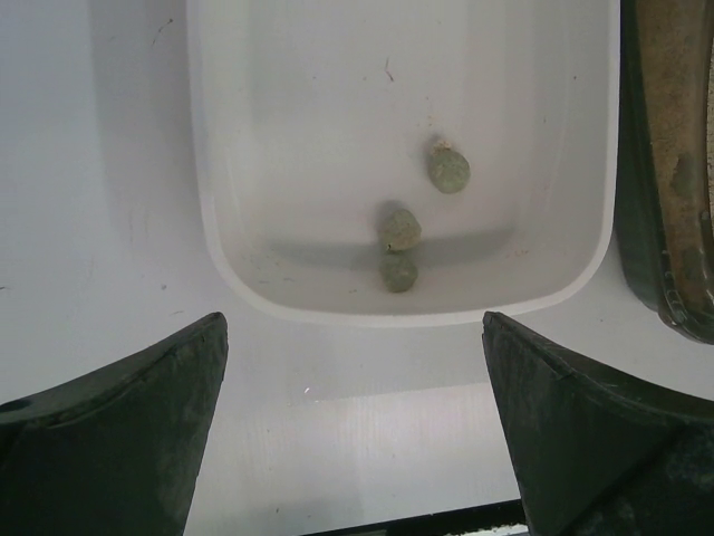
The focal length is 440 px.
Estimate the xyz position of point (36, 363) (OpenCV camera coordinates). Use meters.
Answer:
(-0.237, 0.069, 0.313)

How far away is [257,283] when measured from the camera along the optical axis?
0.283 meters

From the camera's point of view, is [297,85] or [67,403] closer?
[67,403]

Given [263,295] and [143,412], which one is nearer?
[143,412]

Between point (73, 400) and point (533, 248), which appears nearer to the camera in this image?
point (73, 400)

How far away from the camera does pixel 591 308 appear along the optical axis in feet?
1.274

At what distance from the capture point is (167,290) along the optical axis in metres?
0.326

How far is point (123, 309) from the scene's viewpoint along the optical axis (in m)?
0.321

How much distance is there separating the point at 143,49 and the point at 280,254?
0.179m

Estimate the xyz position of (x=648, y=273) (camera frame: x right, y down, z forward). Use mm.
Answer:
(226, 3, 336)

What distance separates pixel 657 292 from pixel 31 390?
47.6 cm

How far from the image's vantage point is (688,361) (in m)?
0.409

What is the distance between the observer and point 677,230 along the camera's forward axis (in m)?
0.324

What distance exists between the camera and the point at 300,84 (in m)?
0.332

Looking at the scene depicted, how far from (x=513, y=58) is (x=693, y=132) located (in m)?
0.150

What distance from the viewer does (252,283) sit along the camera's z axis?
0.275m

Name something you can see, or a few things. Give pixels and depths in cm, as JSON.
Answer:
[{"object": "white tray", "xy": [223, 223], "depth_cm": 26.6}]

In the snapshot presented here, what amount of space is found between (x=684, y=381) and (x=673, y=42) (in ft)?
0.986
